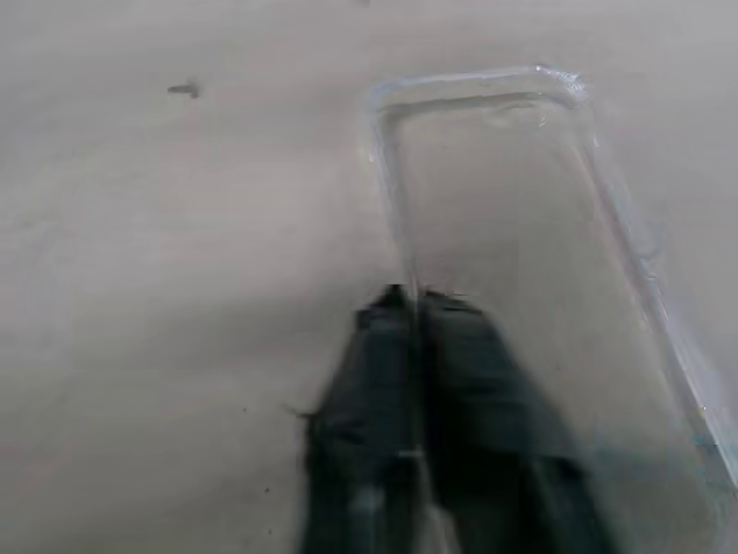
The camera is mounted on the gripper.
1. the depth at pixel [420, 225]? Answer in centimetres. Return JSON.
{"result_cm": 10.9}
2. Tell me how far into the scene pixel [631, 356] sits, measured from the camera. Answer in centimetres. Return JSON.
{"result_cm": 9.8}
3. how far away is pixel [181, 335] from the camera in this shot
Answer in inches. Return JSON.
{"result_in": 3.7}
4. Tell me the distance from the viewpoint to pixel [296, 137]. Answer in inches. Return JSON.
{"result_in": 4.5}
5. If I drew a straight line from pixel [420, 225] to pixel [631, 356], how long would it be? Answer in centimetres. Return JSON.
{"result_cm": 5.4}
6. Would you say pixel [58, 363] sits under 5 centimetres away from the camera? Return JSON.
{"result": false}
